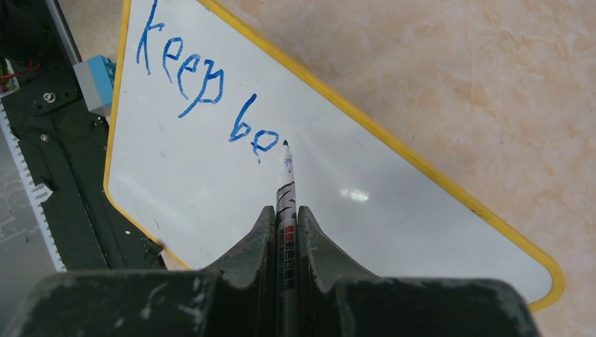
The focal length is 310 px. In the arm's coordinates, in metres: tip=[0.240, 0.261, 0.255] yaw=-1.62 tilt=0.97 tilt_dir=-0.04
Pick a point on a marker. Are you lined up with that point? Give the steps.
Marker: pixel (286, 228)
Spot straight below the gripper: (296, 205)
Gap right in the image ≈ -0.001 m
Gap up in the image ≈ -0.005 m
Image right, in the arm's axes = (cos(yaw), sin(yaw)) = (cos(-1.62), sin(-1.62)) = (-0.049, -0.999)
Image up, in the arm's axes = (-sin(yaw), cos(yaw)) = (0.999, -0.049)
Move = gap right × image right + gap up × image up = -0.001 × (-0.049, -0.999) + (-0.005) × (0.999, -0.049) = (-0.005, 0.001) m
New position = tip + move = (0.240, 0.261) + (-0.005, 0.001) = (0.235, 0.262) m
Length of the move = √((-0.005)² + 0.001²) = 0.005 m
Lined up (within 0.02 m)? 0.005 < 0.02, so yes
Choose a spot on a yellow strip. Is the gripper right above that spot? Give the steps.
Yellow strip: pixel (286, 61)
Spot straight below the gripper: (296, 205)
Gap right in the image ≈ -0.005 m
Gap up in the image ≈ 0.092 m
Image right, in the arm's axes = (cos(yaw), sin(yaw)) = (cos(-1.62), sin(-1.62)) = (-0.049, -0.999)
Image up, in the arm's axes = (-sin(yaw), cos(yaw)) = (0.999, -0.049)
Move = gap right × image right + gap up × image up = -0.005 × (-0.049, -0.999) + 0.092 × (0.999, -0.049) = (0.092, 0.000) m
New position = tip + move = (0.240, 0.261) + (0.092, 0.000) = (0.332, 0.261) m
Length of the move = √(0.092² + 0.000²) = 0.092 m
Lined up (within 0.02 m)? 0.092 ≥ 0.02, so no
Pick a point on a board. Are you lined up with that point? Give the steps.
Board: pixel (216, 97)
Spot straight below the gripper: (296, 205)
Gap right in the image ≈ -0.058 m
Gap up in the image ≈ 0.081 m
Image right, in the arm's axes = (cos(yaw), sin(yaw)) = (cos(-1.62), sin(-1.62)) = (-0.049, -0.999)
Image up, in the arm's axes = (-sin(yaw), cos(yaw)) = (0.999, -0.049)
Move = gap right × image right + gap up × image up = -0.058 × (-0.049, -0.999) + 0.081 × (0.999, -0.049) = (0.084, 0.054) m
New position = tip + move = (0.240, 0.261) + (0.084, 0.054) = (0.324, 0.315) m
Length of the move = √(0.084² + 0.054²) = 0.100 m
Lined up (within 0.02 m)? 0.100 ≥ 0.02, so no
